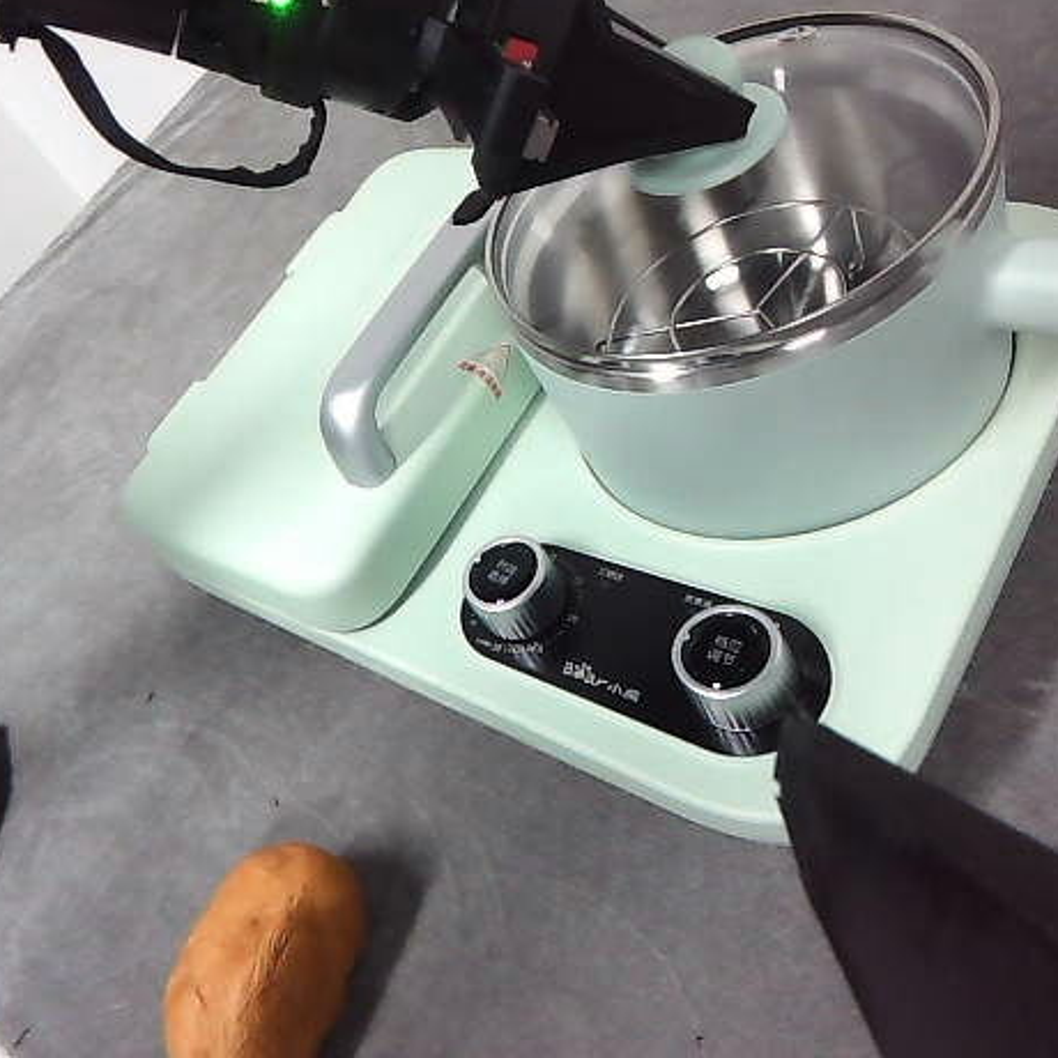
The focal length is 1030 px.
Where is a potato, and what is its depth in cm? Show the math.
Pixel: (270, 951)
Endpoints: (191, 934), (348, 988)
Apparent size = √((348 - 191)² + (988 - 934)²) = 166 px
Real size ≈ 5.9 cm
Distance = focal length · real size / apparent size = 1030 · 5.9 / 166 = 36.6 cm
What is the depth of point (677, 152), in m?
0.31
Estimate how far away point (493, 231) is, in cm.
36.3
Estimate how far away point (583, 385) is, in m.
0.32
